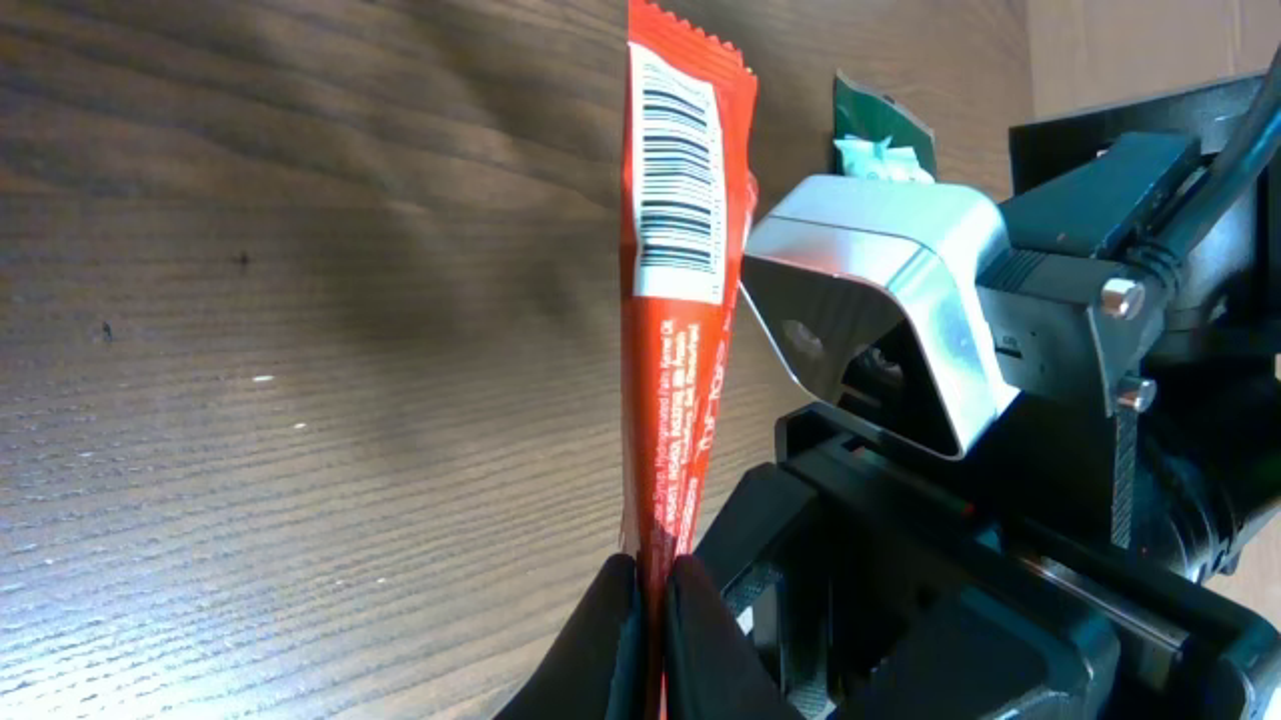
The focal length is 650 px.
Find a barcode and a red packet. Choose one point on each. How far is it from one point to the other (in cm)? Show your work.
Barcode: at (677, 161), depth ~ 8.2 cm
Red packet: at (691, 83), depth ~ 8.4 cm
Offset in the image plane ~ 1.1 cm
Depth offset = 8.4 - 8.2 = 0.2 cm
Straight-line distance = sqrt(offset in the image plane**2 + depth offset**2) = sqrt(1.1**2 + 0.2**2) = 1.1 cm
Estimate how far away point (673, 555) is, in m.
0.082
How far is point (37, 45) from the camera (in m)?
0.162
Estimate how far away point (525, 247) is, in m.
0.261
